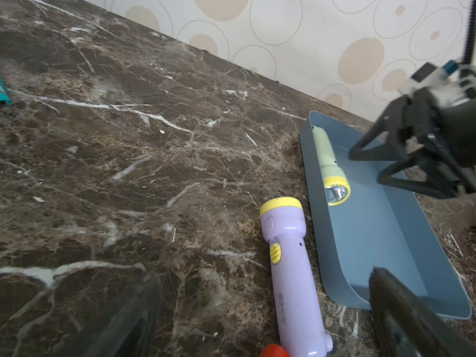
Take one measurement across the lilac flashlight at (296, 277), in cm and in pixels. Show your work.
Physical span ≈ 3.6 cm
Endpoints: (272, 283), (313, 274)
Span in the image = √((313 - 272)² + (283 - 274)²) = 42 px
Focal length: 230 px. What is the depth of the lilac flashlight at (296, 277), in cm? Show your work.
Distance = focal length × physical span / span in the image = 230 × 3.6 / 42 = 19.7 cm
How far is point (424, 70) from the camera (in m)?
0.286
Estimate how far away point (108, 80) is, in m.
0.279
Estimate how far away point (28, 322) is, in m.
0.136
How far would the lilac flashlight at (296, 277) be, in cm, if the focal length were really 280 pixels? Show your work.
Distance = focal length × physical span / span in the image = 280 × 3.6 / 42 = 24.0 cm
